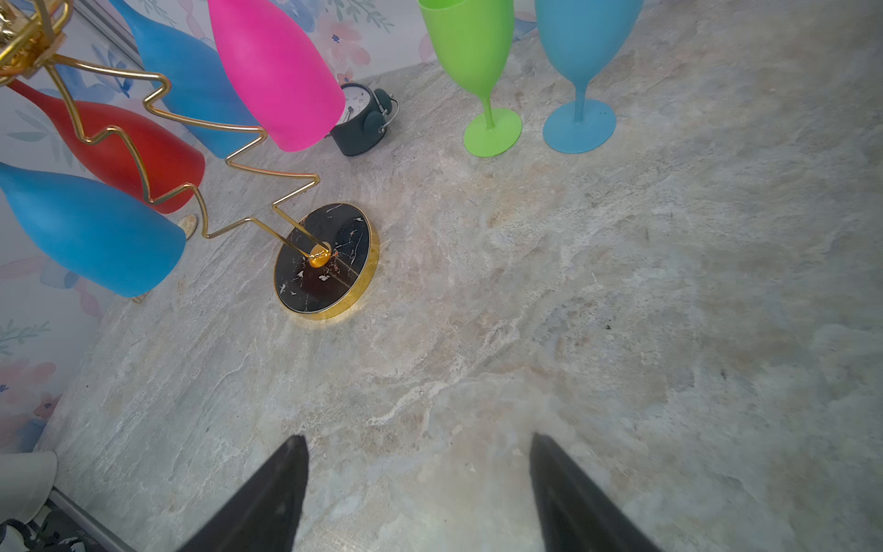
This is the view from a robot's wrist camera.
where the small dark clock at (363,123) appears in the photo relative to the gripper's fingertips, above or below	Above
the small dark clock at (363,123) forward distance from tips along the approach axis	42.7 centimetres
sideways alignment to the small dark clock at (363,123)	Left 7.3 centimetres
